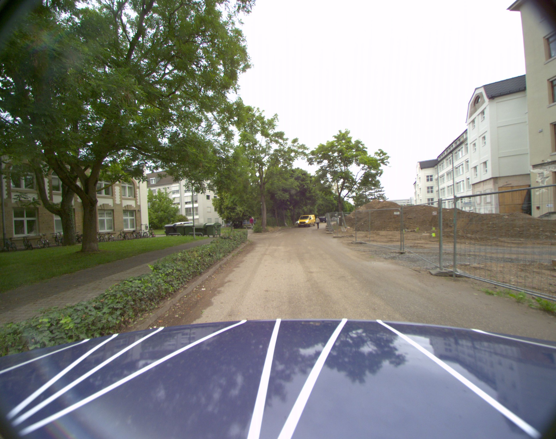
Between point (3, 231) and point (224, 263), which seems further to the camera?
point (3, 231)

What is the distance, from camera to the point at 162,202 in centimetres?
3710

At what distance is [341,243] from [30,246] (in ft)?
73.3

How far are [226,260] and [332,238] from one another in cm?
1062

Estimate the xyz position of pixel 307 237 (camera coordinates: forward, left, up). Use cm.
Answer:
(1727, -249, -140)

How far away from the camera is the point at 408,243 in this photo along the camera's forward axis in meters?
11.4

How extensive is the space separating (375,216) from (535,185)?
541 inches

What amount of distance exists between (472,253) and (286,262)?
7.87 metres

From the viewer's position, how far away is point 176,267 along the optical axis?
15.4ft

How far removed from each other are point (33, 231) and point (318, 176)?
2855 cm

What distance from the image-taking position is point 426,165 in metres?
67.2

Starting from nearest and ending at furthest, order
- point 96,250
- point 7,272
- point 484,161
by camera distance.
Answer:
1. point 7,272
2. point 96,250
3. point 484,161

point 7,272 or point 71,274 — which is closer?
point 71,274

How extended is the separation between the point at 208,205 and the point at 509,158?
183 ft

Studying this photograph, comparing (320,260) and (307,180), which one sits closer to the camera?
(320,260)

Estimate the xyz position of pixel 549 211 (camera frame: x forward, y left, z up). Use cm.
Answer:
(1720, -2379, 88)

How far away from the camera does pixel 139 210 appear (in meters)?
22.5

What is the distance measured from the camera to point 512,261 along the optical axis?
670 centimetres

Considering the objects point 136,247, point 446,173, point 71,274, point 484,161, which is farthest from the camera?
point 446,173

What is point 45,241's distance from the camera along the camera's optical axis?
49.0 feet

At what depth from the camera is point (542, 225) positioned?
11.0m

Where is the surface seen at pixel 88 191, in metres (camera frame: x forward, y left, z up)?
(8.72, 8.50, 1.33)

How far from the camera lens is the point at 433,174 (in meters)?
66.3
